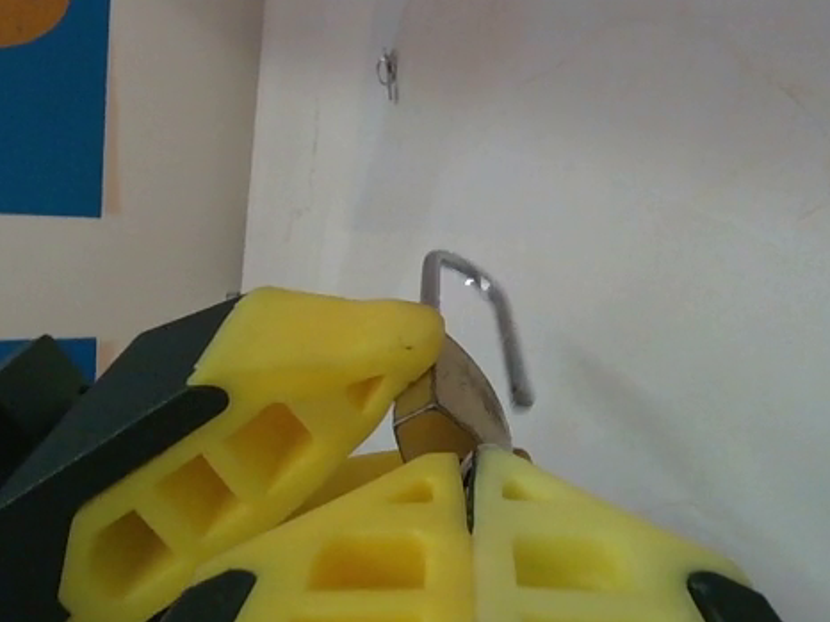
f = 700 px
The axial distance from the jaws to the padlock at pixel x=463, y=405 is 1.9 cm.
